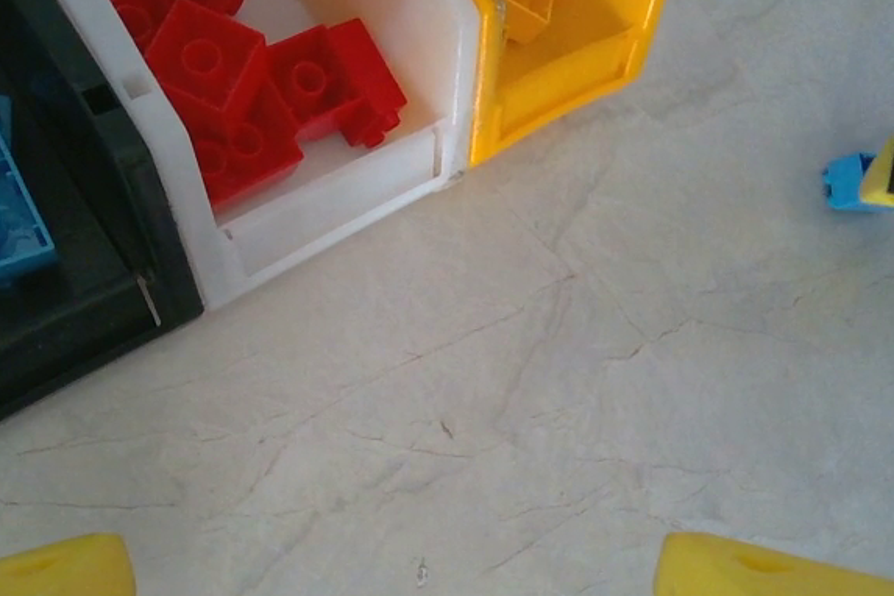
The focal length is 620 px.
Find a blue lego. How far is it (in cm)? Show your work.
Position in the image: (843, 175)
Opposite edges: (846, 156), (855, 210)
Span in pixels = √((855 - 846)² + (210 - 156)²) = 55 px
Actual span ≈ 3.5 cm
Depth = focal length · actual span / span in pixels = 620 · 3.5 / 55 = 39.5 cm
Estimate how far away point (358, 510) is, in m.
0.25
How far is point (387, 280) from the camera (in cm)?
26.7
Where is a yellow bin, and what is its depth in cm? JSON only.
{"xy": [570, 24], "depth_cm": 30.1}
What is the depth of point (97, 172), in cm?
18.1
